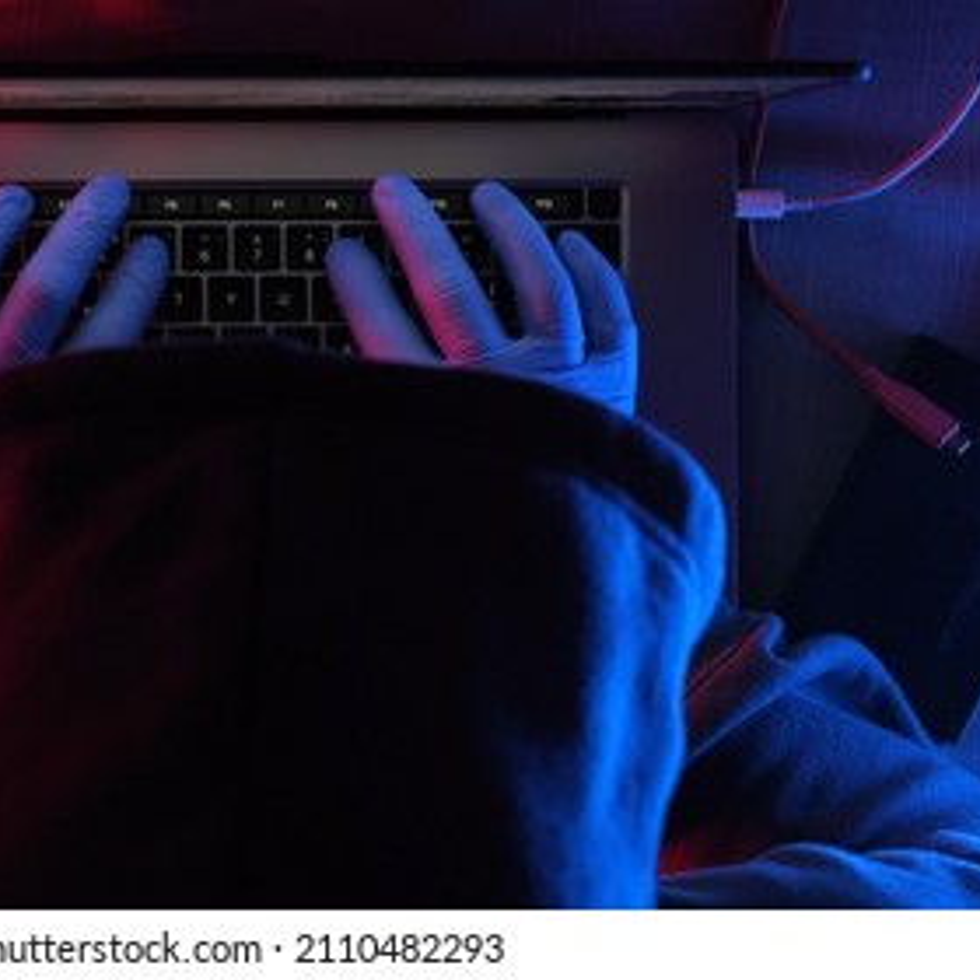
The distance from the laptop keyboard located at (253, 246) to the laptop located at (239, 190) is 0.02 m.
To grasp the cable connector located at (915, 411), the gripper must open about 0.01 m.
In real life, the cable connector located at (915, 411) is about 0.04 m long.
